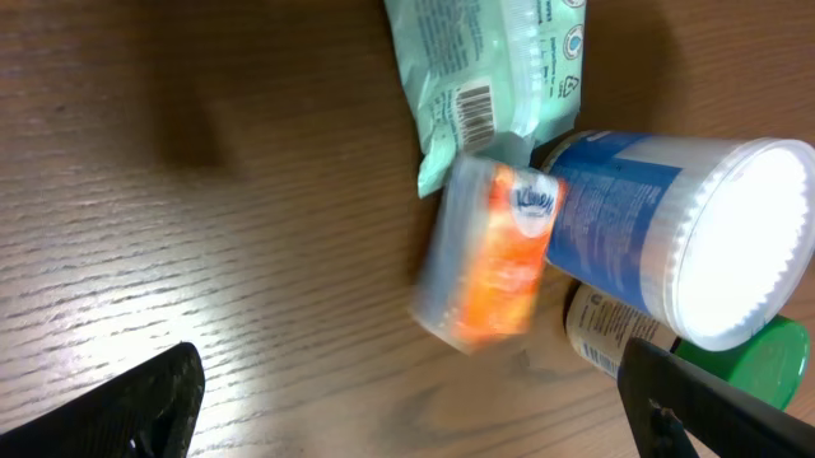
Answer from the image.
**Question:** In a Cartesian frame with y pointing up over the image, would subtracting the y of the mint wipes pack located at (488, 51) from the y of the orange Kleenex pack located at (485, 262) give a positive or negative number?
**Answer:** negative

**Question:** If this image loads line by line from the bottom up, which of the orange Kleenex pack located at (485, 262) or the mint wipes pack located at (488, 51) appears on screen first?
**Answer:** the orange Kleenex pack

